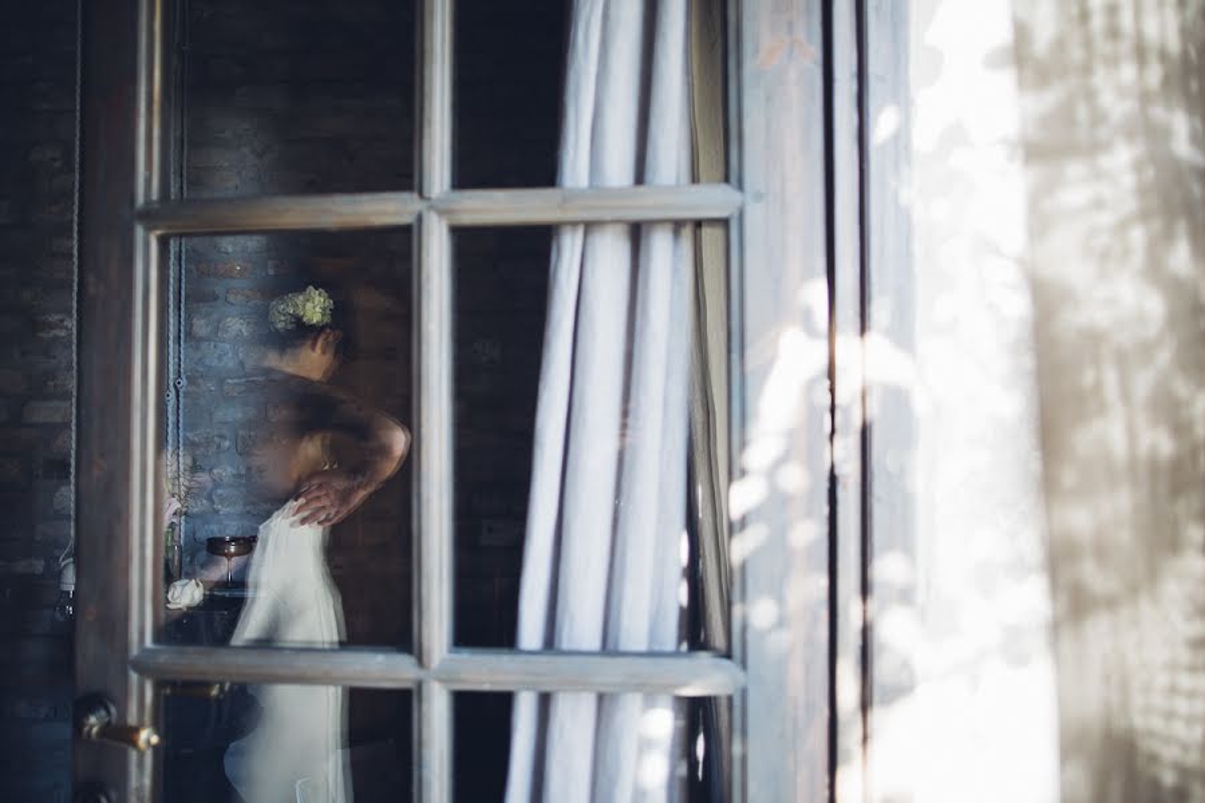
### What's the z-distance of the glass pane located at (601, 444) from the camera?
~116.0 centimeters

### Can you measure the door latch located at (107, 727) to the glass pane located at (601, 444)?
~60.3 centimeters

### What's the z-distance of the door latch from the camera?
~111.7 centimeters

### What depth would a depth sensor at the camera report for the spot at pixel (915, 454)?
~104.5 centimeters

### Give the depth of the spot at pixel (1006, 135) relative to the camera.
~107.0 centimeters

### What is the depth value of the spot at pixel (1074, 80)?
~105.7 centimeters

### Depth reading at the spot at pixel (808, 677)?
~105.6 centimeters

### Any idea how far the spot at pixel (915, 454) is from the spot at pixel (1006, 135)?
~33.8 centimeters

